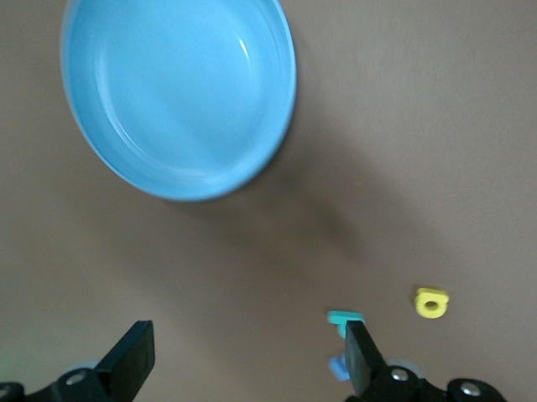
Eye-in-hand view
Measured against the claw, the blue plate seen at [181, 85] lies left.
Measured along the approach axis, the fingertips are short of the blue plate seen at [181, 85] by 4.8 inches.
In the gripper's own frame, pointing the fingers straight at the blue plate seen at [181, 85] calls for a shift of 2.6 inches to the left and 6.0 inches up.
